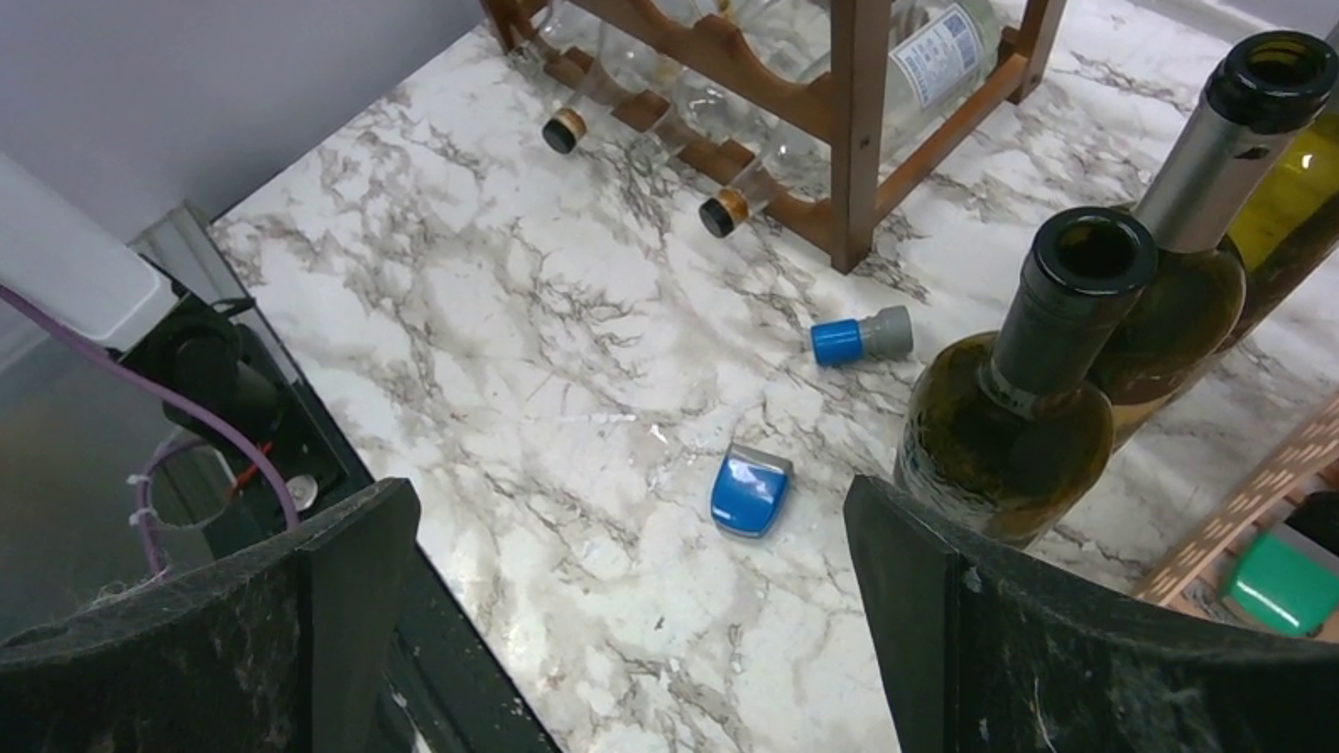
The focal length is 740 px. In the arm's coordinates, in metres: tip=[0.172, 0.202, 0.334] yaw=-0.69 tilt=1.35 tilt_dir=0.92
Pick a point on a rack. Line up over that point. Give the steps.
Rack: at (831, 105)
Going straight down, the gripper lands at: (761, 676)
Error right in the picture ≈ 0.072 m
Error up in the picture ≈ 0.281 m
Picture right, in the arm's axes = (cos(yaw), sin(yaw)) = (cos(-0.69), sin(-0.69)) = (0.771, -0.637)
Picture up, in the arm's axes = (-sin(yaw), cos(yaw)) = (0.637, 0.771)
Move = error right · picture right + error up · picture up = 0.072 · (0.771, -0.637) + 0.281 · (0.637, 0.771) = (0.235, 0.171) m
New position = tip + move = (0.172, 0.202) + (0.235, 0.171) = (0.407, 0.373) m
Distance to move = √(0.235² + 0.171²) = 0.291 m
Lined up to begin with (within 0.02 m)? 0.291 ≥ 0.02, so no
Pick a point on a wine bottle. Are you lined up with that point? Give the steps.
Wine bottle: at (1005, 448)
Going straight down, the gripper lands at: (761, 676)
Error right in the picture ≈ 0.104 m
Error up in the picture ≈ 0.048 m
Picture right, in the arm's axes = (cos(yaw), sin(yaw)) = (cos(-0.69), sin(-0.69)) = (0.771, -0.637)
Picture up, in the arm's axes = (-sin(yaw), cos(yaw)) = (0.637, 0.771)
Move = error right · picture right + error up · picture up = 0.104 · (0.771, -0.637) + 0.048 · (0.637, 0.771) = (0.111, -0.029) m
New position = tip + move = (0.172, 0.202) + (0.111, -0.029) = (0.283, 0.173) m
Distance to move = √(0.111² + (-0.029)²) = 0.115 m
Lined up (within 0.02 m)? 0.115 ≥ 0.02, so no
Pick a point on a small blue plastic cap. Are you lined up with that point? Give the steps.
Small blue plastic cap: at (752, 482)
Going straight down, the gripper lands at: (761, 676)
Error right in the picture ≈ 0.004 m
Error up in the picture ≈ 0.112 m
Picture right, in the arm's axes = (cos(yaw), sin(yaw)) = (cos(-0.69), sin(-0.69)) = (0.771, -0.637)
Picture up, in the arm's axes = (-sin(yaw), cos(yaw)) = (0.637, 0.771)
Move = error right · picture right + error up · picture up = 0.004 · (0.771, -0.637) + 0.112 · (0.637, 0.771) = (0.074, 0.084) m
New position = tip + move = (0.172, 0.202) + (0.074, 0.084) = (0.246, 0.286) m
Distance to move = √(0.074² + 0.084²) = 0.112 m
Lined up (within 0.02 m)? 0.112 ≥ 0.02, so no
